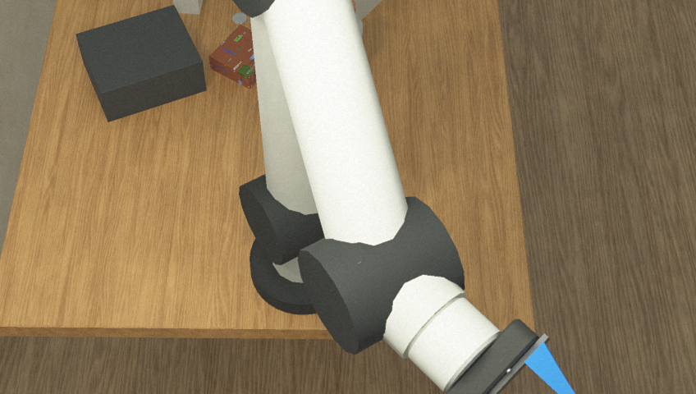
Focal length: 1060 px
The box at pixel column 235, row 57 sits 1.58 m from the camera.
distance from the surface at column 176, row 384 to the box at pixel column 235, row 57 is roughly 0.83 m
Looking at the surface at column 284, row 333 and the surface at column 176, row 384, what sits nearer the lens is the surface at column 284, row 333.
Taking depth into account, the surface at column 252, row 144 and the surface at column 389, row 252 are 0.63 m apart.
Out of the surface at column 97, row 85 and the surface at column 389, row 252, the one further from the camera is the surface at column 97, row 85.
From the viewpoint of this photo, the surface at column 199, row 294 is 1.39 m away.
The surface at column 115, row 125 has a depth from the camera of 1.54 m.
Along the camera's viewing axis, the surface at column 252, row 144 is 1.53 m out.
